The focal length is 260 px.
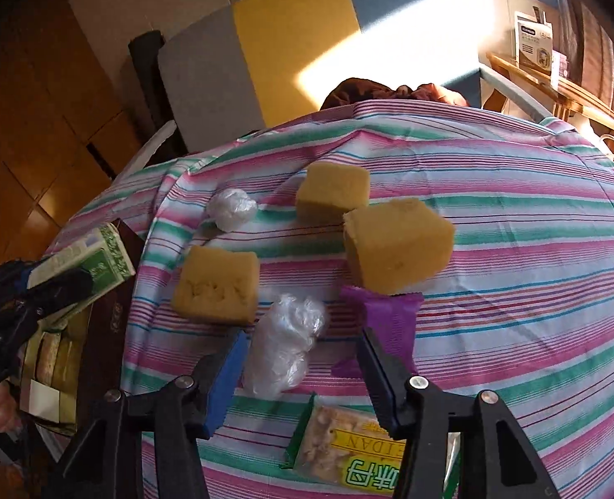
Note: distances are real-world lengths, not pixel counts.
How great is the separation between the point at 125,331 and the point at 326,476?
0.246 m

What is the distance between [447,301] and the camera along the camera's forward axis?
6.57 inches

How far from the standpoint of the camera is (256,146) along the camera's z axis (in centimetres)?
31.6

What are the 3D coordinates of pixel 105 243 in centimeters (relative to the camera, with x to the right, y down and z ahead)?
(-11.7, -0.5, 11.4)

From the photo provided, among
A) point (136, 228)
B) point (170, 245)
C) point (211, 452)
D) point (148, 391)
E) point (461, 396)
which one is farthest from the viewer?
point (136, 228)

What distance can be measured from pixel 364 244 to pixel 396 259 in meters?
0.025

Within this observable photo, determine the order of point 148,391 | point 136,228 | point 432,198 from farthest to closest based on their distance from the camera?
point 136,228, point 432,198, point 148,391

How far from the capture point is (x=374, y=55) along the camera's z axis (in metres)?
0.589

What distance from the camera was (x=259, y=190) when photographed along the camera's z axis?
11.65 inches

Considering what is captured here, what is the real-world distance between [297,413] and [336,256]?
0.425 ft

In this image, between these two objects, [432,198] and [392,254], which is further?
[432,198]

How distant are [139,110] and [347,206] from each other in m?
1.485

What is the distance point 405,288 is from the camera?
0.179 m

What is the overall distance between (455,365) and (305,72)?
0.838 meters

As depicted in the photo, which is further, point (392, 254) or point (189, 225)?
point (189, 225)

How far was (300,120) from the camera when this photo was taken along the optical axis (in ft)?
1.273

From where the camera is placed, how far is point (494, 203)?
8.14 inches

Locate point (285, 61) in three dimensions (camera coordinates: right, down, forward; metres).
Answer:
(-0.064, -0.601, 0.646)

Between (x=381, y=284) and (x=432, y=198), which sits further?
(x=432, y=198)

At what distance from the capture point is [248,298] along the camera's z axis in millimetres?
181

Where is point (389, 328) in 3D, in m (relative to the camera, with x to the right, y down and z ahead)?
(0.047, 0.044, 0.133)

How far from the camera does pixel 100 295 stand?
0.115 meters

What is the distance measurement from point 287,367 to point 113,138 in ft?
4.707
